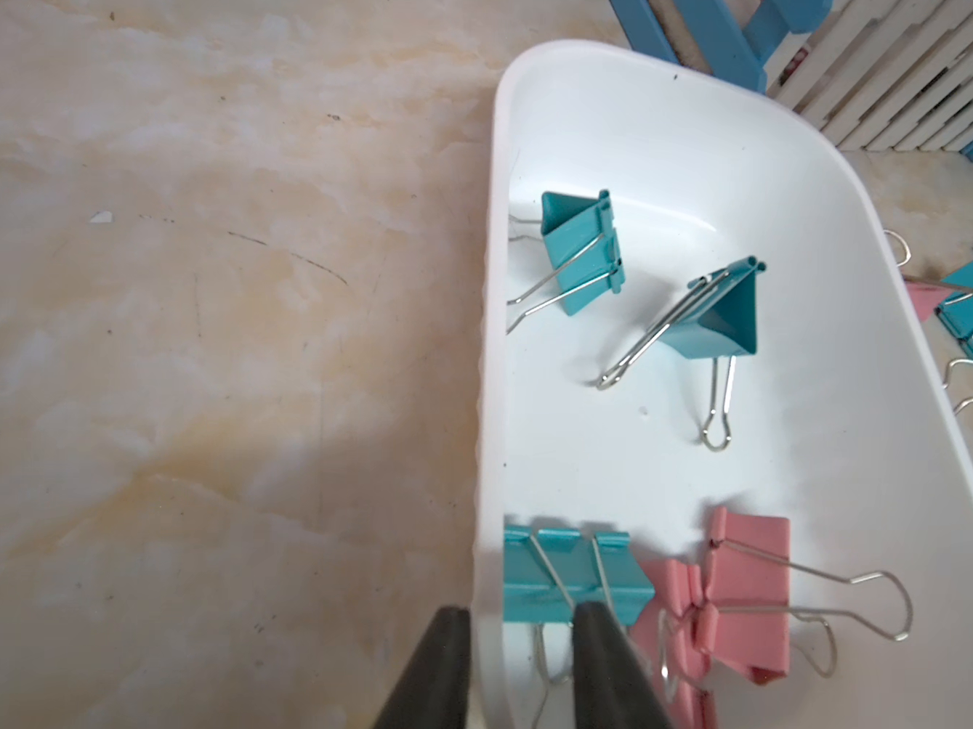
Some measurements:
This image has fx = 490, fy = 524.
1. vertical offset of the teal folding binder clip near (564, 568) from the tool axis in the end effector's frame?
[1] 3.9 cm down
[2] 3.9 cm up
[1]
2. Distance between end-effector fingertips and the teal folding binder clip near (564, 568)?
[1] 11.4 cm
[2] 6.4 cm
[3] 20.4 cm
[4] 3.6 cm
[2]
